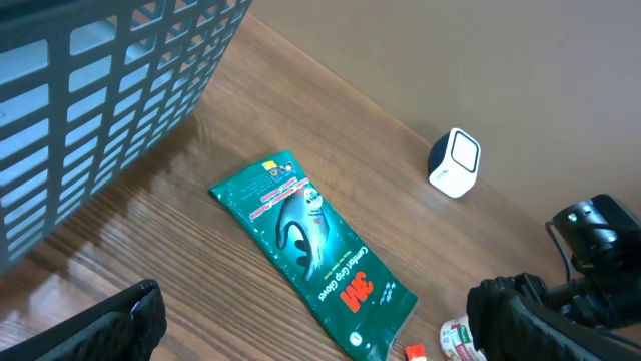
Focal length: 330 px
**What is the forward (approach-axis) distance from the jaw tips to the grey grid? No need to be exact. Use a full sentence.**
Measured along the approach axis, the fingertips are short of the grey grid by 14 centimetres.

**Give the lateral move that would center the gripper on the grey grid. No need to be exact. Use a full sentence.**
The horizontal offset in the image from the tool tip to the grey grid is 17 centimetres to the left.

